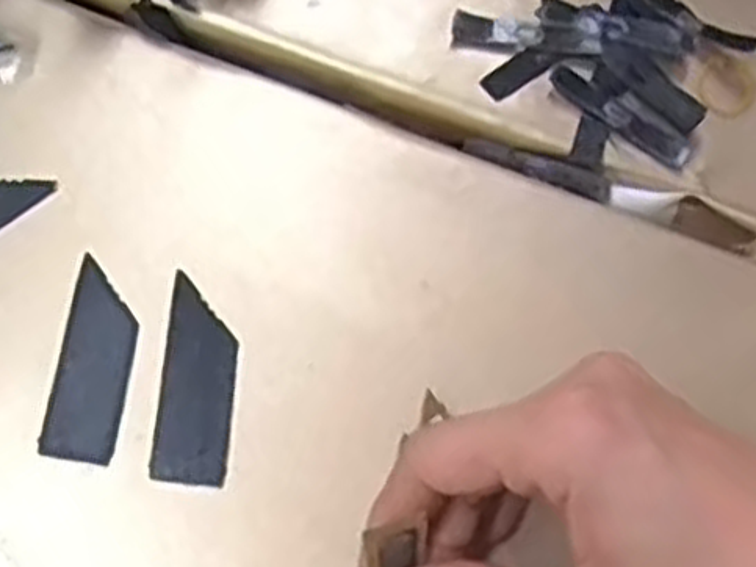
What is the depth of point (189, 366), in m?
0.334
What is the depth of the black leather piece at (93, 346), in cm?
33.9
